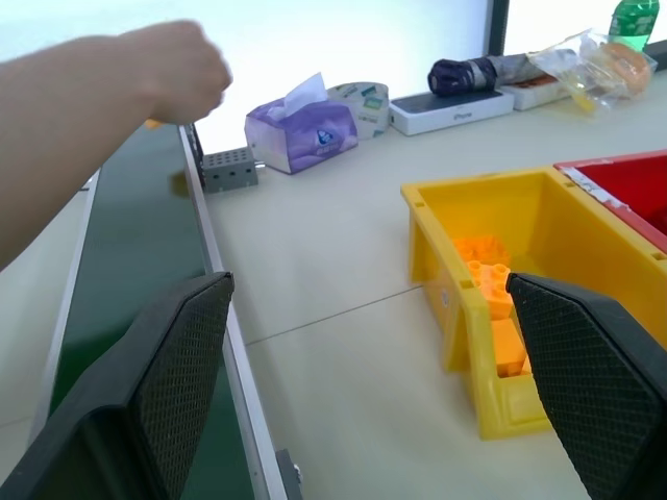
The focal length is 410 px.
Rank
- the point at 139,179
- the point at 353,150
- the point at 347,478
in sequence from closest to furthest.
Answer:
1. the point at 347,478
2. the point at 139,179
3. the point at 353,150

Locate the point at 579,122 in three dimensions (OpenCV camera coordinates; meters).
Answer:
(0.353, -0.185, 0.584)

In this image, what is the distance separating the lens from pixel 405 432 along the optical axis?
0.232 metres

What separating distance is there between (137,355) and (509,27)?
2.955 ft

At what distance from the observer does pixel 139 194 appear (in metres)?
0.361

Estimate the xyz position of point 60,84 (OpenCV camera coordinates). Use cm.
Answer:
(-15.9, -9.7, 23.8)

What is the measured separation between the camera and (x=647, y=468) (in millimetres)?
60

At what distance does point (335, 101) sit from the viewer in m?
0.555

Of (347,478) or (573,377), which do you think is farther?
(347,478)

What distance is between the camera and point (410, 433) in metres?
0.231

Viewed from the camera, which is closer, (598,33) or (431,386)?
(431,386)

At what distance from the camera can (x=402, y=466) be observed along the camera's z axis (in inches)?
8.50

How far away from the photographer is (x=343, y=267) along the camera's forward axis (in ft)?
1.195

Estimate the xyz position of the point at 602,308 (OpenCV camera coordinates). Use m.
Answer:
(0.048, 0.011, 0.073)

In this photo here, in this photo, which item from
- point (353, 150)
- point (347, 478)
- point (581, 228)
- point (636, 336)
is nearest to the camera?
point (636, 336)

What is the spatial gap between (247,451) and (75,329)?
13.2cm

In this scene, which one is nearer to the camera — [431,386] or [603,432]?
[603,432]

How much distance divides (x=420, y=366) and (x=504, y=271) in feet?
0.268

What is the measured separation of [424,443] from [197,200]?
0.817 feet

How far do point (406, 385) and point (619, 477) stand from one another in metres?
0.199

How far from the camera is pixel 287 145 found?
19.87 inches

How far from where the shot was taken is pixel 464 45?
0.774 meters

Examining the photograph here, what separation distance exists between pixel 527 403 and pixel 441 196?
16.1 cm
